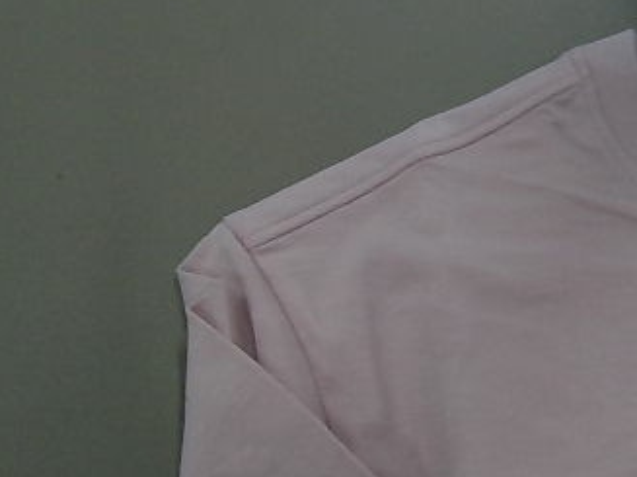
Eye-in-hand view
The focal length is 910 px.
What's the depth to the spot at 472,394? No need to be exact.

26 centimeters

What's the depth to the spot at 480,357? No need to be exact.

27 centimeters

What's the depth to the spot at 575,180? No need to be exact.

29 centimeters

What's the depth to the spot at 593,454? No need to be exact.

25 centimeters

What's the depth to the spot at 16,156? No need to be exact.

33 centimeters

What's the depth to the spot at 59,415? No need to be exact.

28 centimeters

